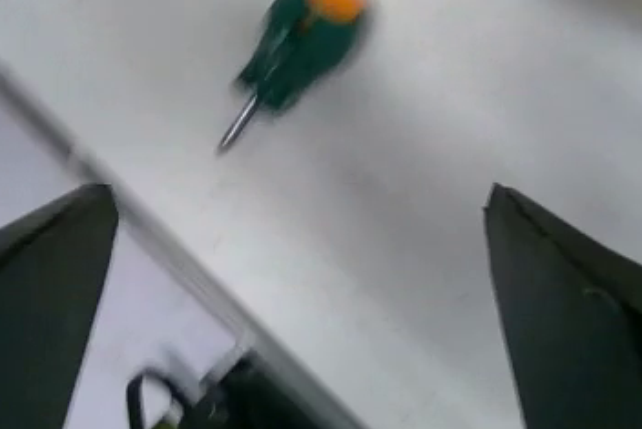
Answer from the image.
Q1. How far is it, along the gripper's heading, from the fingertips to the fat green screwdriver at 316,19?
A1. 10.8 cm.

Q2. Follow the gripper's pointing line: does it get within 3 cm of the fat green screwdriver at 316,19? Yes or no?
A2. No.

